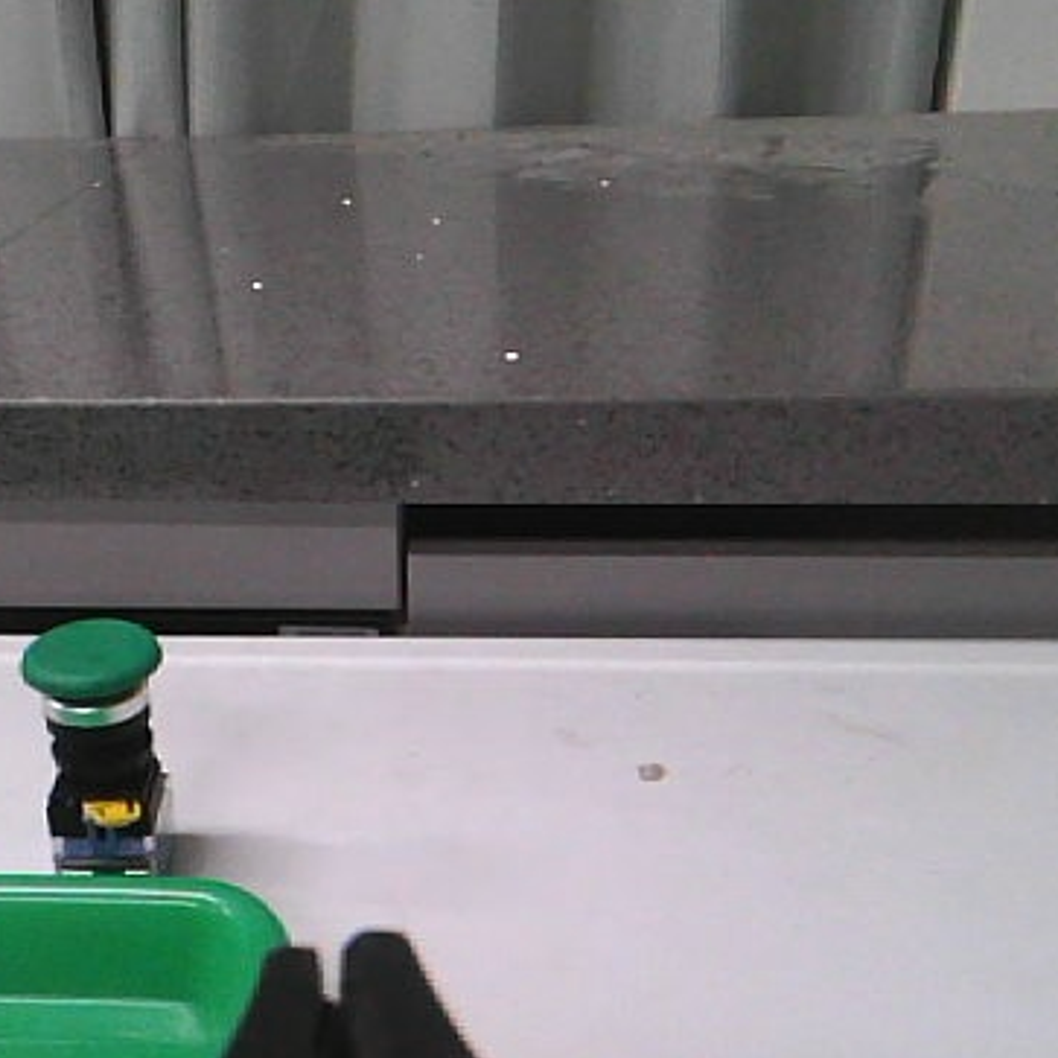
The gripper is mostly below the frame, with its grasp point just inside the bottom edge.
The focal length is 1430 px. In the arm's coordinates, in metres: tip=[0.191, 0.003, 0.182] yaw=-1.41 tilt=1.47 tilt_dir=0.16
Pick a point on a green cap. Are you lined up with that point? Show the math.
Green cap: pixel (94, 660)
Going straight down, the gripper lands: below the image
Offset right in the image ≈ -0.070 m
Offset up in the image ≈ 0.260 m
Image right, in the arm's axes = (cos(yaw), sin(yaw)) = (cos(-1.41), sin(-1.41)) = (0.160, -0.987)
Image up, in the arm's axes = (-sin(yaw), cos(yaw)) = (0.987, 0.160)
Move = offset right × image right + offset up × image up = -0.070 × (0.160, -0.987) + 0.260 × (0.987, 0.160) = (0.245, 0.111) m
Goal = tip + move = (0.191, 0.003) + (0.245, 0.111) = (0.436, 0.114) m
Distance to move = √(0.245² + 0.111²) = 0.269 m
Lined up (within 0.02 m)? 0.269 ≥ 0.02, so no
